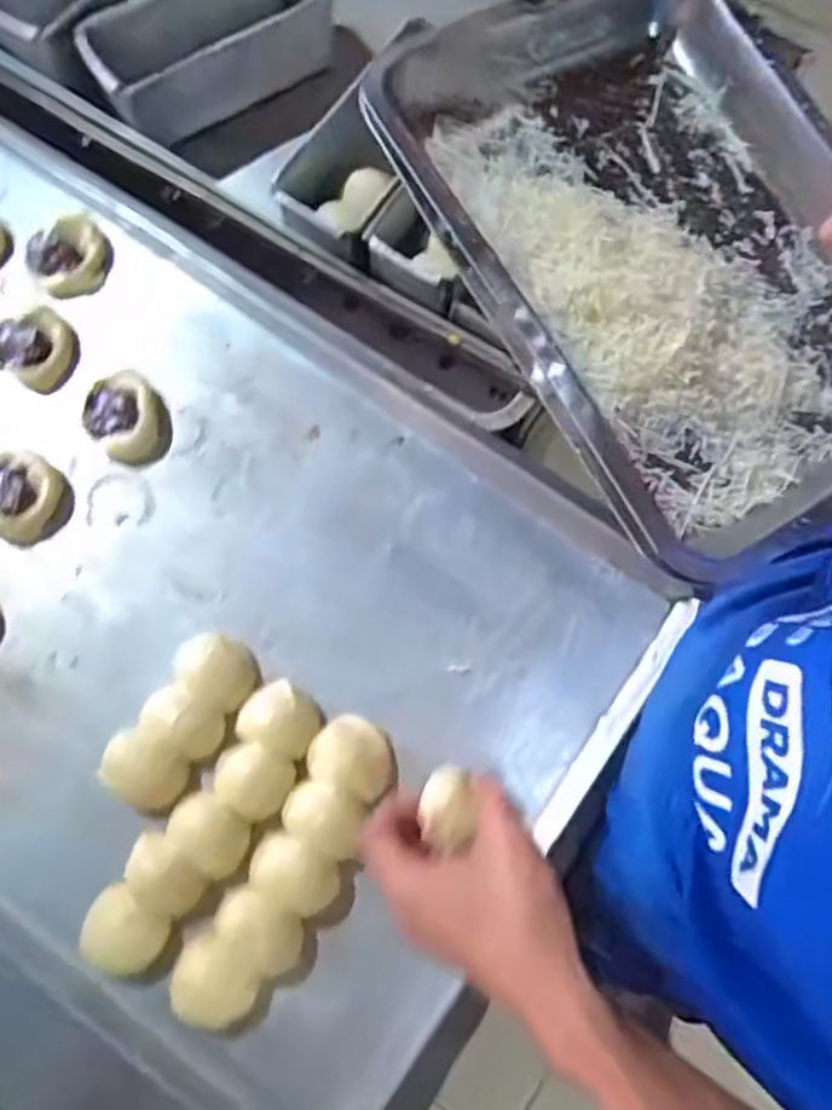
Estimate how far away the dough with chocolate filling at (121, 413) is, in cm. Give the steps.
Endpoints: (127, 370), (128, 467)
Actual size: about 7.3 cm
Apparent size = sqrt((128 - 127)^2 + (467 - 370)^2) = 97 px
Focal length: about 730 px
Distance from the camera = focal length * actual size / apparent size = 730 * 7.3 / 97 = 54.9 cm
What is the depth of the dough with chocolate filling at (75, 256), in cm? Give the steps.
Endpoints: (25, 258), (113, 258)
Actual size: about 7.0 cm
Apparent size = 113 - 25 = 88 px
Distance from the camera = focal length * actual size / apparent size = 730 * 7.0 / 88 = 58.1 cm
